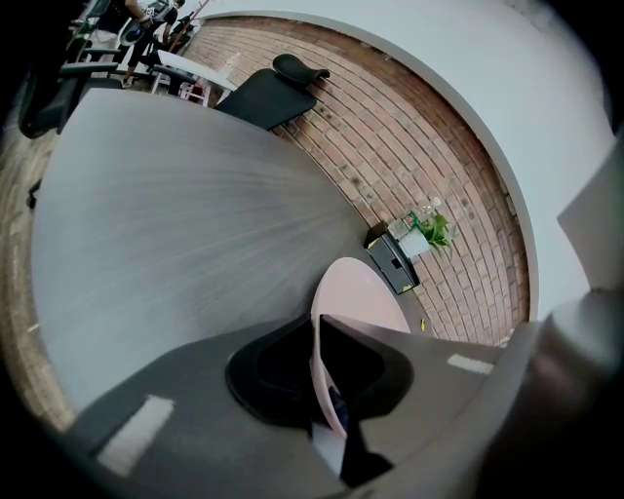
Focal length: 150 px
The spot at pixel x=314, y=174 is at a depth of fifty-two centimetres.
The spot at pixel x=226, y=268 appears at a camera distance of eleven centimetres.
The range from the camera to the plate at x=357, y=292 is twenty-one centimetres.
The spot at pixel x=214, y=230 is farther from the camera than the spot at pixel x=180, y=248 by three centimetres.
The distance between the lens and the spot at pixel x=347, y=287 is twenty centimetres.
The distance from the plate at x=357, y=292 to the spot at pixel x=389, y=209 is fifty-seven centimetres.
